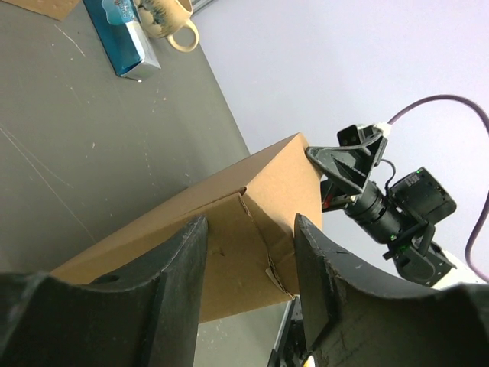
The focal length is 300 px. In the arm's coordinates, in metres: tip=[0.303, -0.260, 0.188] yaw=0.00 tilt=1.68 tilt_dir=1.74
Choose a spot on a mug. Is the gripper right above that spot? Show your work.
Mug: at (163, 17)
Spot straight below the gripper: (250, 222)
Offset right in the picture ≈ -0.095 m
Offset up in the picture ≈ 0.405 m
Picture right, in the arm's axes = (cos(yaw), sin(yaw)) = (cos(0.00), sin(0.00)) = (1.000, 0.000)
Picture up, in the arm's axes = (-sin(yaw), cos(yaw)) = (0.000, 1.000)
Move = offset right × picture right + offset up × picture up = -0.095 × (1.000, 0.000) + 0.405 × (0.000, 1.000) = (-0.095, 0.405) m
New position = tip + move = (0.303, -0.260) + (-0.095, 0.405) = (0.208, 0.145) m
Length of the move = √((-0.095)² + 0.405²) = 0.416 m
Lined up (within 0.02 m)? 0.416 ≥ 0.02, so no
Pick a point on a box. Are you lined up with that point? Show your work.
Box: at (126, 43)
Spot straight below the gripper: (250, 222)
Offset right in the picture ≈ -0.097 m
Offset up in the picture ≈ 0.308 m
Picture right, in the arm's axes = (cos(yaw), sin(yaw)) = (cos(0.00), sin(0.00)) = (1.000, 0.000)
Picture up, in the arm's axes = (-sin(yaw), cos(yaw)) = (0.000, 1.000)
Move = offset right × picture right + offset up × picture up = -0.097 × (1.000, 0.000) + 0.308 × (0.000, 1.000) = (-0.097, 0.308) m
New position = tip + move = (0.303, -0.260) + (-0.097, 0.308) = (0.206, 0.048) m
Length of the move = √((-0.097)² + 0.308²) = 0.323 m
Lined up (within 0.02 m)? 0.323 ≥ 0.02, so no
